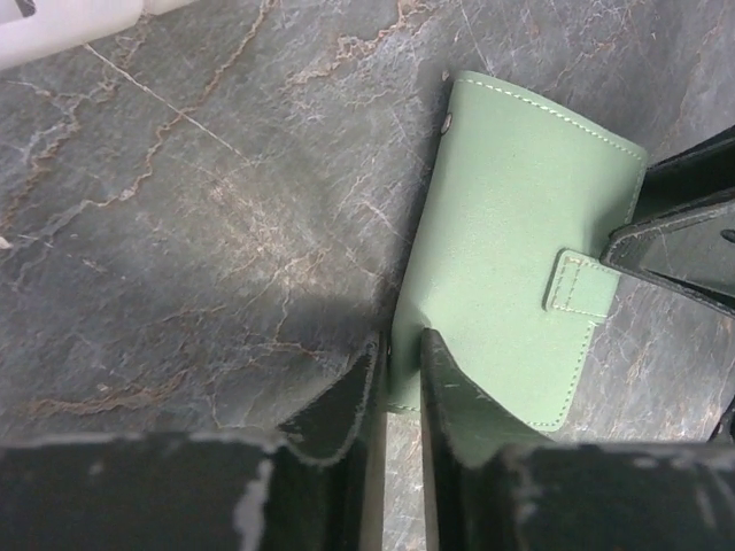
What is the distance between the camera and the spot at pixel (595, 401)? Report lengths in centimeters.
The spot at pixel (595, 401) sits about 22.6 cm away.
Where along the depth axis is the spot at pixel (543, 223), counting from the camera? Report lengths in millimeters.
Roughly 153 mm.
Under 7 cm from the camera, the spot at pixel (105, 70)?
No.
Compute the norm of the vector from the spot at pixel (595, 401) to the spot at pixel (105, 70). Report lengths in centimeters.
Best guess: 22.6 cm.
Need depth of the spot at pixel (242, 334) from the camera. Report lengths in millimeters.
Somewhere near 131 mm.
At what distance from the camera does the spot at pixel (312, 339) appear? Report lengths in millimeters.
Approximately 142 mm.
